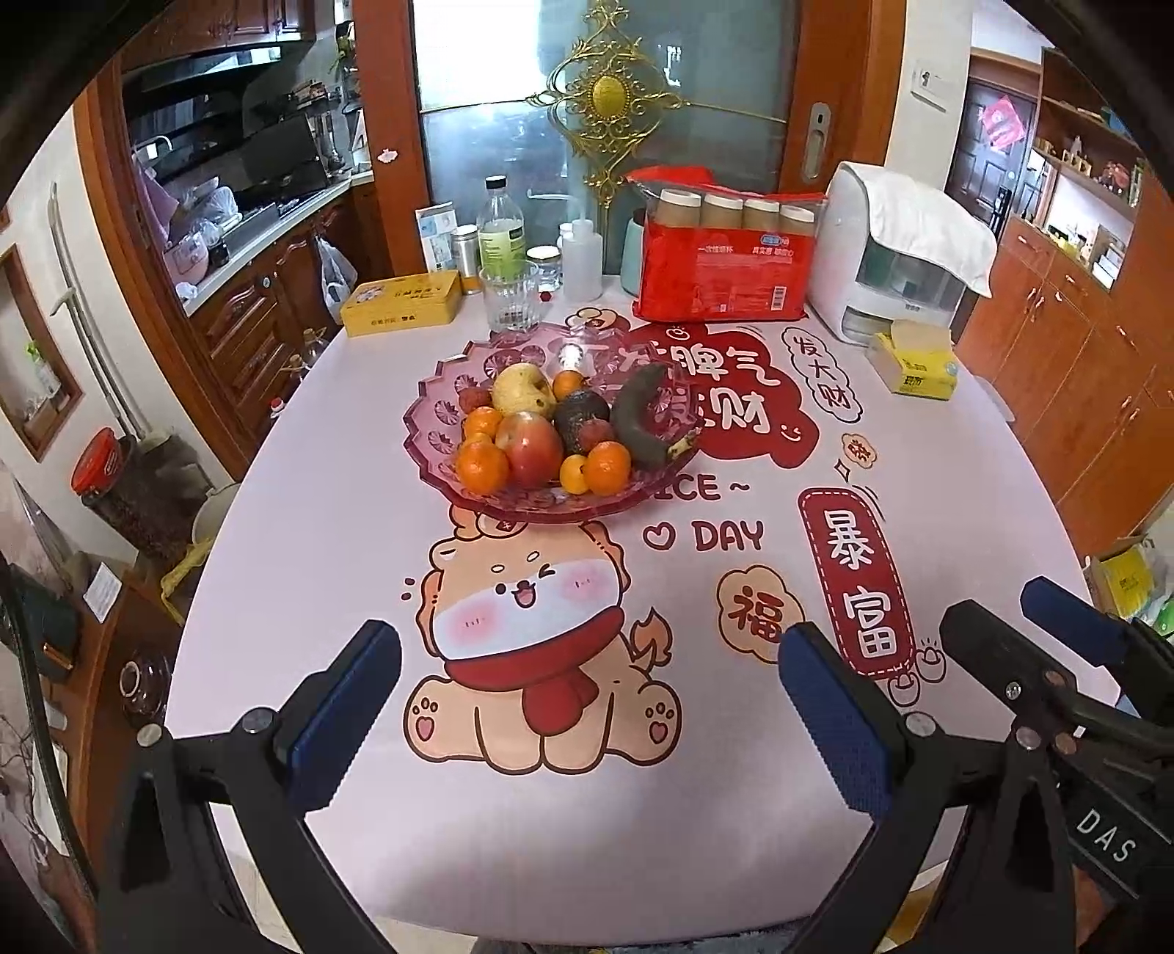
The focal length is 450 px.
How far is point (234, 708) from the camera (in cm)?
28.1
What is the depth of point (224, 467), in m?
1.086
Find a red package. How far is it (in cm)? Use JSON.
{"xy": [698, 273], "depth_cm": 55.1}
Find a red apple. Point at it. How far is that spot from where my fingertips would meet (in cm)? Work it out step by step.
Where the fingertips would meet: at (583, 615), depth ≈ 13.1 cm
Red apple: at (527, 439), depth ≈ 38.5 cm
Forward = object depth - fingertip depth = 38.5 - 13.1 = 25.4 cm
Right of the fingertips ≈ -4.8 cm
Down from the fingertips ≈ -8.5 cm
Distance = √(forward² + right² + down²) = √(25.4² + (-4.8)² + (-8.5)²) = 27.2 cm
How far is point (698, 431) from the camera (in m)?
0.356
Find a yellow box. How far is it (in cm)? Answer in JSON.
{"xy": [425, 299], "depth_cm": 58.9}
